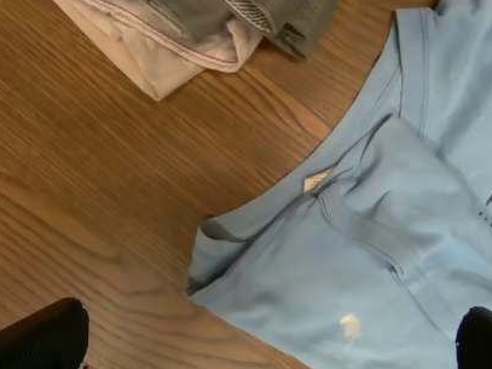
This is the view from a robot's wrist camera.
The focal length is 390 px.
vertical aim offset for the beige garment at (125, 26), gripper frame (metres):
0.05 up
left or right from the fingertips to the beige garment:
left
remaining stroke from the gripper tips to the beige garment (metres):
0.20
